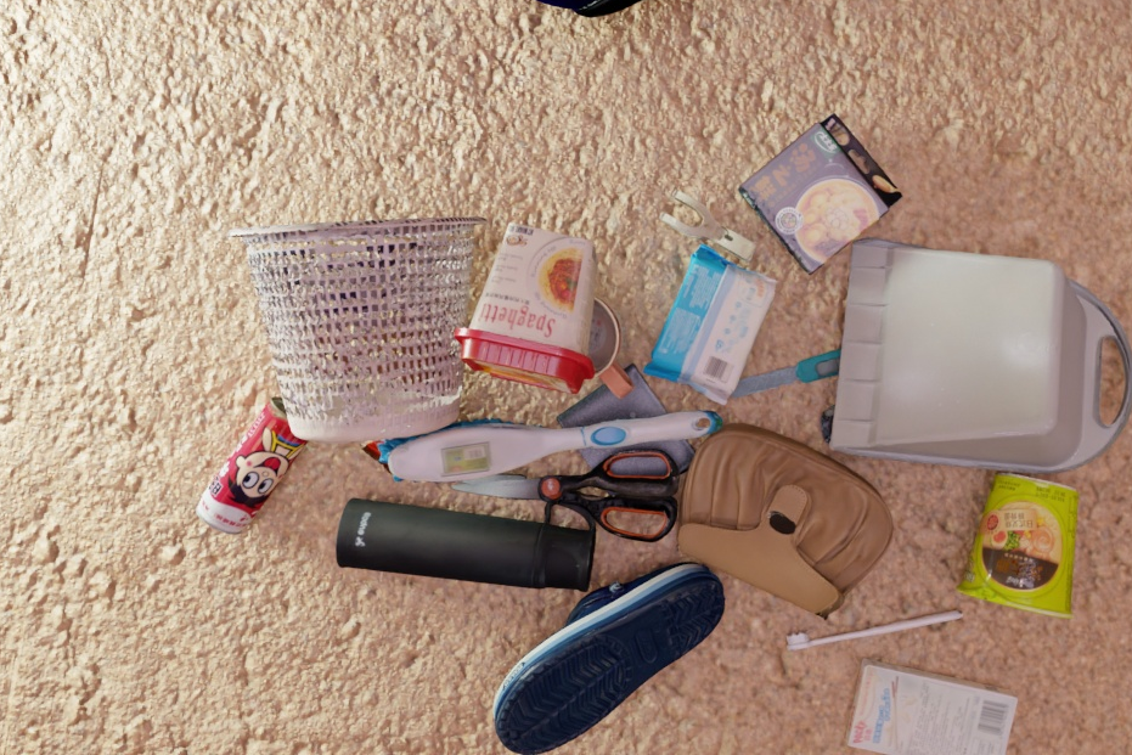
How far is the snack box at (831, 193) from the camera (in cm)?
110.1
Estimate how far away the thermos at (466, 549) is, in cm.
110.1
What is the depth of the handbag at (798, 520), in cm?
107.6
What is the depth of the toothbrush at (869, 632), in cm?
111.9
